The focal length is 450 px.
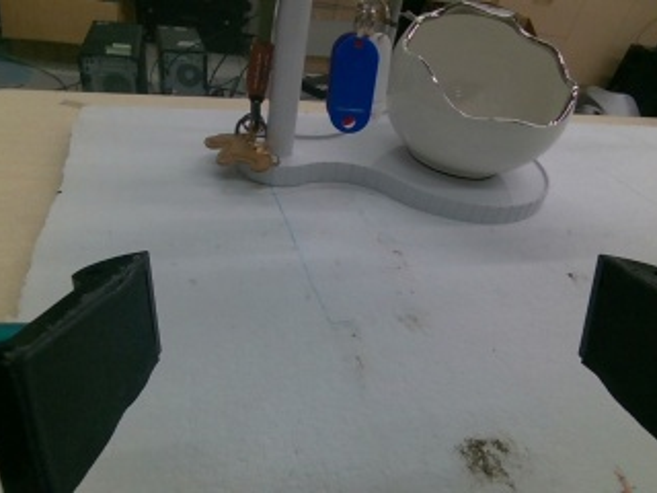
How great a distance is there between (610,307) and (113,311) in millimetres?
91

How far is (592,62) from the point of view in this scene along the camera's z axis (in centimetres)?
250.3

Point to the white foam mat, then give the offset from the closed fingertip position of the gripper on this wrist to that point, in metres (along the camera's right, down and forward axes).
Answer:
(321,309), offset (-0.012, 0.024, 0.113)

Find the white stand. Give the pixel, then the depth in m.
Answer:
(286, 70), 0.284 m

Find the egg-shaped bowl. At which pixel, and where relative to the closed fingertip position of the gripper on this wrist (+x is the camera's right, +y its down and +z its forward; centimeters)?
(483, 91), offset (12.4, -14.0, 26.7)

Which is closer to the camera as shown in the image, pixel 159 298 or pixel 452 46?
pixel 159 298

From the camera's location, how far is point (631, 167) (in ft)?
1.498

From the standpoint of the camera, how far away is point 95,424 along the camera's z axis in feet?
0.220

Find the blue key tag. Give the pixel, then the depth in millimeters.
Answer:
(354, 68), 258 millimeters

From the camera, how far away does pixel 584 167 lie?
432mm

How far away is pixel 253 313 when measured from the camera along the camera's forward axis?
217 millimetres

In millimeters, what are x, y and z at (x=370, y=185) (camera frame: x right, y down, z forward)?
(31, -45, 329)

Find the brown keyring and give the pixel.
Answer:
(239,150)

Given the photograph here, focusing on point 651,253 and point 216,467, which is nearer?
point 216,467

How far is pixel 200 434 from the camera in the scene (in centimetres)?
16.5

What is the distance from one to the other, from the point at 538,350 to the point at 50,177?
329mm

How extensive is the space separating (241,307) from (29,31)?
243.6cm

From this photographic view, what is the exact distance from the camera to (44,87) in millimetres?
1842

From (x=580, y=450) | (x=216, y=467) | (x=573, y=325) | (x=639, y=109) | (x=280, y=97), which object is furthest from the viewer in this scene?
(x=639, y=109)

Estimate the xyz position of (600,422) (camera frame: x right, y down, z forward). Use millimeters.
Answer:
(122, 79, 199)

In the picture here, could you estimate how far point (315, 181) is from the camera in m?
0.323

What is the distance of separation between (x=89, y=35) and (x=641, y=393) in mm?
1692
